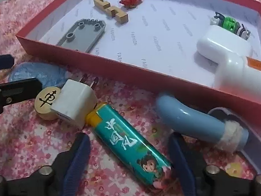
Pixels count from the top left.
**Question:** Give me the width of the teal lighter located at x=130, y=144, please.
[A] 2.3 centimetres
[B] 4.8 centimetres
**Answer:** A

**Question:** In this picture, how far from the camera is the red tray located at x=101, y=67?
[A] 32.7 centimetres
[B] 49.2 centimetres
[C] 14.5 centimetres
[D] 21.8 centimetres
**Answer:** C

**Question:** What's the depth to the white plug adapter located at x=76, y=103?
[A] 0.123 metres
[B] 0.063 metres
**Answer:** A

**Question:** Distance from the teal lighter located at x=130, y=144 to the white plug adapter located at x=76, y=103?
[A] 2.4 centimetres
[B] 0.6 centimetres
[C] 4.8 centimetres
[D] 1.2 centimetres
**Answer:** C

